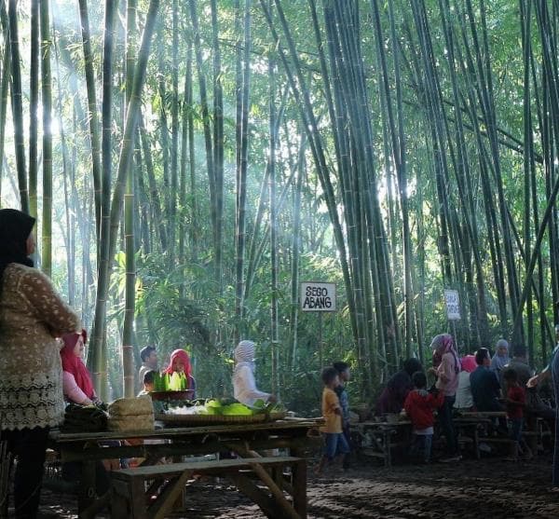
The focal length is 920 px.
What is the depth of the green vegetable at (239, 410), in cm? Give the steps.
Edges: (222, 410), (252, 410)
True span: about 12.5 cm
Apparent span = 252 - 222 = 30 px
Distance from the camera = focal length * true span / apparent span = 920 * 12.5 / 30 = 383.3 cm
